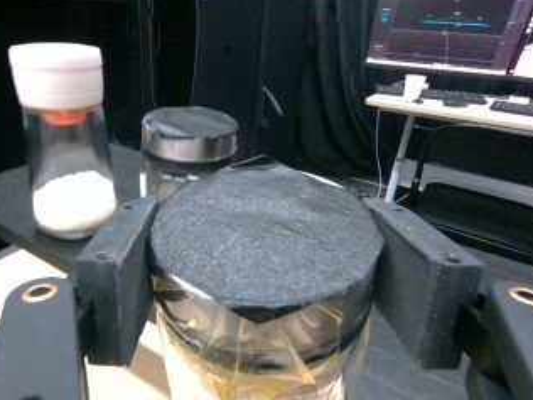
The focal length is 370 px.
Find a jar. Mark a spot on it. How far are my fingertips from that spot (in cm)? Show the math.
Where the fingertips would meet: at (255, 218), depth ~ 11.2 cm
Jar: at (58, 75), depth ~ 22.9 cm
Forward = object depth - fingertip depth = 22.9 - 11.2 = 11.7 cm
Right of the fingertips ~ -11.5 cm
Down from the fingertips ~ -8.3 cm
Distance = sqrt(forward**2 + right**2 + down**2) = sqrt(11.7**2 + (-11.5)**2 + (-8.3)**2) = 18.4 cm
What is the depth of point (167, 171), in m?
0.197
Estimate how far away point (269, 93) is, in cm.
169.3
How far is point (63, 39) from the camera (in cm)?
133.7
